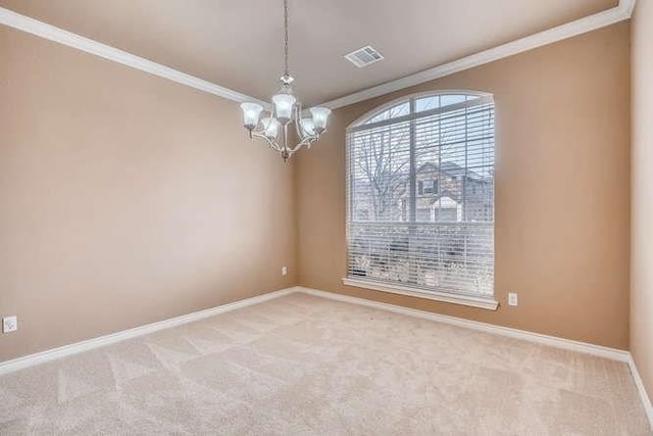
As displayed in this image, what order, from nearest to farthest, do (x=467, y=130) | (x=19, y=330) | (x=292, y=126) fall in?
(x=19, y=330), (x=467, y=130), (x=292, y=126)

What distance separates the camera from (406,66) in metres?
3.50

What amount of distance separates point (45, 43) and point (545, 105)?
4.38 meters

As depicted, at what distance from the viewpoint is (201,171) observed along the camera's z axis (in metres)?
3.83

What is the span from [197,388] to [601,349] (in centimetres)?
321

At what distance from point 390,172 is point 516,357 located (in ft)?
7.76

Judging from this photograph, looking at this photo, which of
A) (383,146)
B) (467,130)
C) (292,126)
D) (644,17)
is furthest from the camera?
(292,126)

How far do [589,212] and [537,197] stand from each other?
40 cm

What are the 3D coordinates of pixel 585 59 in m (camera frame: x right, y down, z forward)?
(2.20, -1.35, 2.74)

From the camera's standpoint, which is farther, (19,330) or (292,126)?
(292,126)

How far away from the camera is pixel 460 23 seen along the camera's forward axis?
275 cm

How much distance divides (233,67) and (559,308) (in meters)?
3.99

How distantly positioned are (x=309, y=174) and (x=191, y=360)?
299 cm

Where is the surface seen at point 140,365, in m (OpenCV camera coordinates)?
(-1.50, 1.18, 2.58)

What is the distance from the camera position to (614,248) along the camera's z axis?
2623 millimetres

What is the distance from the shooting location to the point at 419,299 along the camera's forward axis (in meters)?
3.77

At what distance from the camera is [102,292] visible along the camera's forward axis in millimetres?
3023

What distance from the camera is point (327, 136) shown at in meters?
4.64

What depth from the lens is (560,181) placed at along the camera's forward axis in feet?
9.36

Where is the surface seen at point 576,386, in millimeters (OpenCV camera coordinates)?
(1714, 1152, 2199)

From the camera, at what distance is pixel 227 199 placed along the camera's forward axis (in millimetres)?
4094

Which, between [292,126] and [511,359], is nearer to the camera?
[511,359]

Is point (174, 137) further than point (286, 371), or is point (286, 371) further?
point (174, 137)
